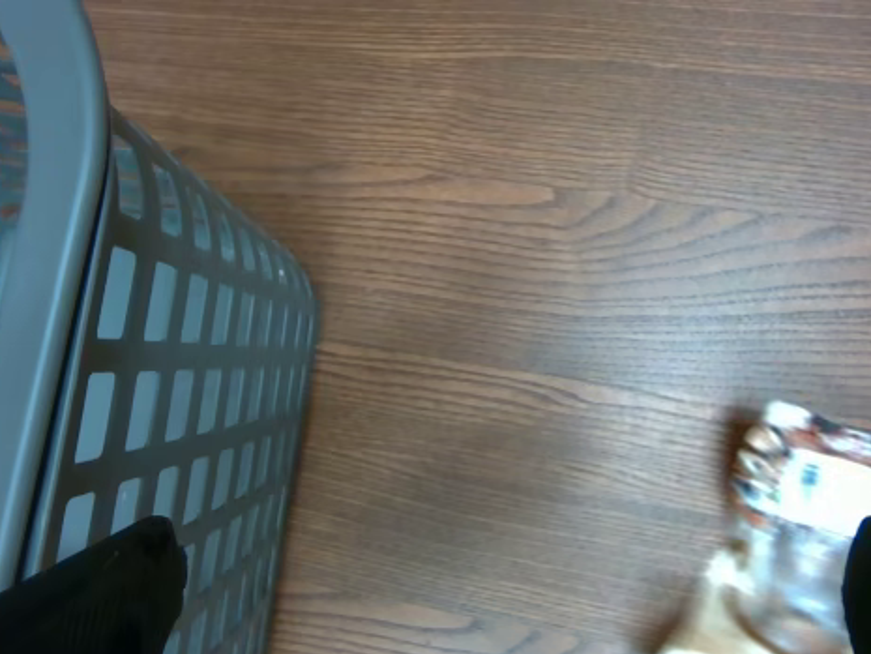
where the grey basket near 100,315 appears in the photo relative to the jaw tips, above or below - Above.
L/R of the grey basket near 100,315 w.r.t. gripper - Left.
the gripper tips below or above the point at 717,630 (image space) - Above.
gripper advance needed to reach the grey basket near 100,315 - 8.1cm.
